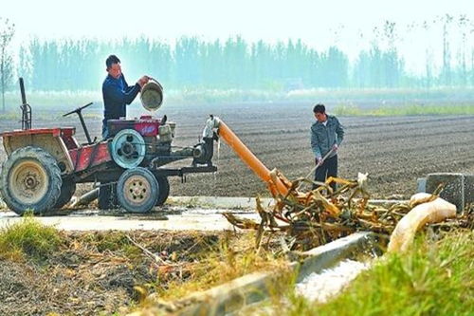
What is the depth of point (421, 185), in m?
16.308
